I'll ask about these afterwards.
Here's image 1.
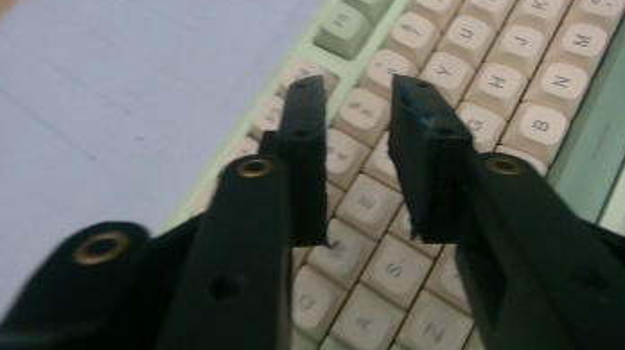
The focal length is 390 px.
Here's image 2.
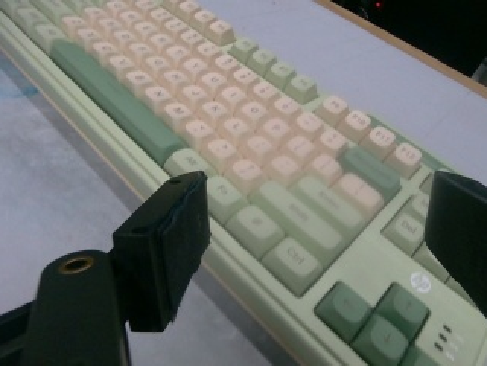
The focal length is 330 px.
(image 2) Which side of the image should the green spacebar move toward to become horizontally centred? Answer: right
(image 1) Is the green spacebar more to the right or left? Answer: right
